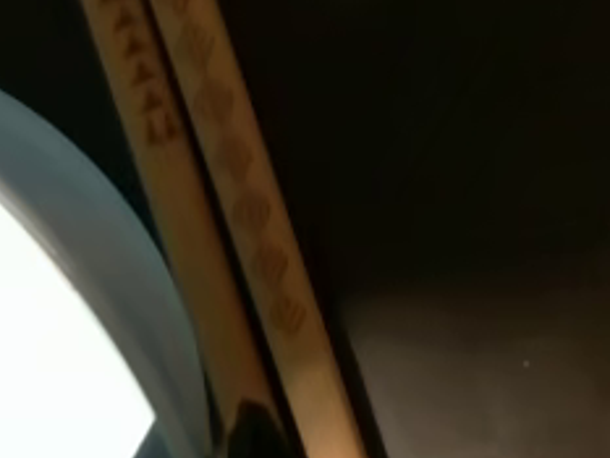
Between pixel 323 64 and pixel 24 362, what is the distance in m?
0.057

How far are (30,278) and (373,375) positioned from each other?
48 mm

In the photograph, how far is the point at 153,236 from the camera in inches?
4.41

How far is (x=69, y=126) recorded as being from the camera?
0.111 metres

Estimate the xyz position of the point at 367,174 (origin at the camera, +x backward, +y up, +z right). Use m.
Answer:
(-0.110, 0.007, 0.008)

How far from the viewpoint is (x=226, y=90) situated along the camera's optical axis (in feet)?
0.333

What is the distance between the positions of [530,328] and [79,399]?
6.1 cm

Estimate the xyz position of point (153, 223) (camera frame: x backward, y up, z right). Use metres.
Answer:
(-0.112, 0.001, -0.020)

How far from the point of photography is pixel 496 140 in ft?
0.355

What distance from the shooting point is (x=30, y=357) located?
4.51 inches

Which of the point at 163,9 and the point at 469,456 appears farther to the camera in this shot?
the point at 469,456

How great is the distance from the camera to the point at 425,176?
0.110m

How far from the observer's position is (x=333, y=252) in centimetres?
11.4

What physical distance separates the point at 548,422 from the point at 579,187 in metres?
0.032

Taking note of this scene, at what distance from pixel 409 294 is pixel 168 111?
0.040 m

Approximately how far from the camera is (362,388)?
12.0 cm

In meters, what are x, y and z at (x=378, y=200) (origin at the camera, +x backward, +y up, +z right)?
(-0.111, 0.004, 0.009)

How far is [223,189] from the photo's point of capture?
0.104 meters

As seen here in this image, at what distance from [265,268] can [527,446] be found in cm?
4.4
